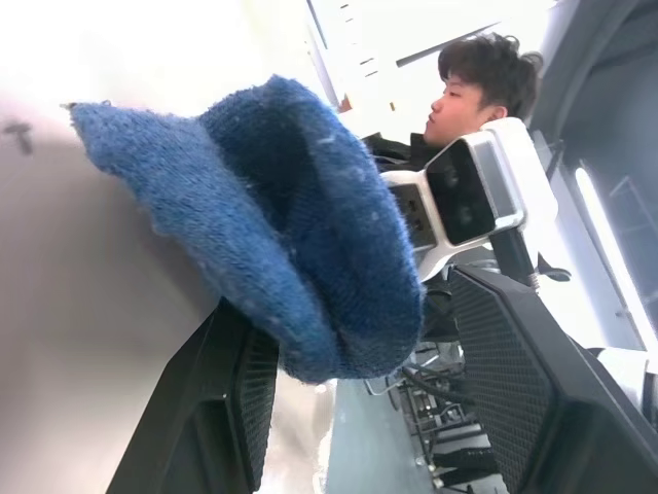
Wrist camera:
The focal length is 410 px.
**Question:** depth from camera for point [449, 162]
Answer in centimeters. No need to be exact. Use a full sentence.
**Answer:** Measured from the camera, point [449, 162] is 16 cm away.

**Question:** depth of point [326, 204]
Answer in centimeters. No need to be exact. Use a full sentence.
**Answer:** The estimated depth of point [326, 204] from the camera is 7 cm.

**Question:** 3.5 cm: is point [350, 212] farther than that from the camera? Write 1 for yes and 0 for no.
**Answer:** 1

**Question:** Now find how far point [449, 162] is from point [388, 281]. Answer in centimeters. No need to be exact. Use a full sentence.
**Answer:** From point [388, 281] to point [449, 162] it is 10 cm.

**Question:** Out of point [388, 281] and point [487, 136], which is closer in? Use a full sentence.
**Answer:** Between point [487, 136] and point [388, 281], the nearer to the camera turns out to be point [388, 281].

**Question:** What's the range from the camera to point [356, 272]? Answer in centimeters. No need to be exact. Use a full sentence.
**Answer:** The depth of point [356, 272] is 7 cm.

